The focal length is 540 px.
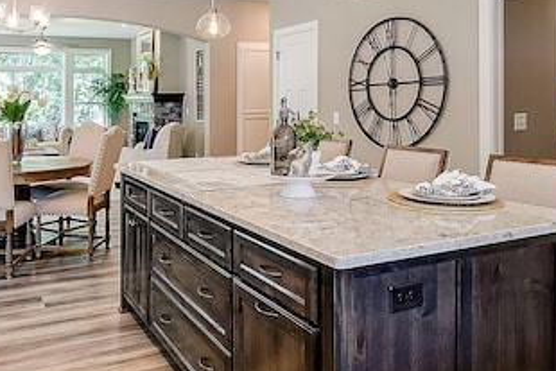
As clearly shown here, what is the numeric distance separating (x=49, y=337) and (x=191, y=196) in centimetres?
137

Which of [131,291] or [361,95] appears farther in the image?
[361,95]

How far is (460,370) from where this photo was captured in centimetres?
168

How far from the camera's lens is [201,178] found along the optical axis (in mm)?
2609

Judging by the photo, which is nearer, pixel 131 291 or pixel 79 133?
pixel 131 291

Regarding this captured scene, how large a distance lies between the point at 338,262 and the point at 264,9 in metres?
6.79

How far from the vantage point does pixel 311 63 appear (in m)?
5.72

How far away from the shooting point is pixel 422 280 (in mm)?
1581

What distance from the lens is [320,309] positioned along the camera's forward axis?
4.89ft

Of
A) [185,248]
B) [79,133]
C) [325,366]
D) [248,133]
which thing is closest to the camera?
[325,366]

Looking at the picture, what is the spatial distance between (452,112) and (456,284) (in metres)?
2.81

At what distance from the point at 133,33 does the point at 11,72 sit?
2679 mm

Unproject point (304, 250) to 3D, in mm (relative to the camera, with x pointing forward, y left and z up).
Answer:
(1506, -61, -166)

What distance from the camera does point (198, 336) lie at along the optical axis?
2256mm

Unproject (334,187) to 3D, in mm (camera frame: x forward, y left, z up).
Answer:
(2561, -246, 2)

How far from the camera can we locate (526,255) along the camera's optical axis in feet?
5.82

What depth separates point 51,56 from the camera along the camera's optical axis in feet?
35.6

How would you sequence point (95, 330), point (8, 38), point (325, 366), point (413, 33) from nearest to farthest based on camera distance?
point (325, 366) < point (95, 330) < point (413, 33) < point (8, 38)

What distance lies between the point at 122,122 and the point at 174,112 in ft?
8.72

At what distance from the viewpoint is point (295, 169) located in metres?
2.11

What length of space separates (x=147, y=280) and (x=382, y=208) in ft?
4.55

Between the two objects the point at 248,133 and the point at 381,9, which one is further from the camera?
the point at 248,133

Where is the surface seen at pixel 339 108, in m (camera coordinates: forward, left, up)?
(5.37, -0.58, 0.77)
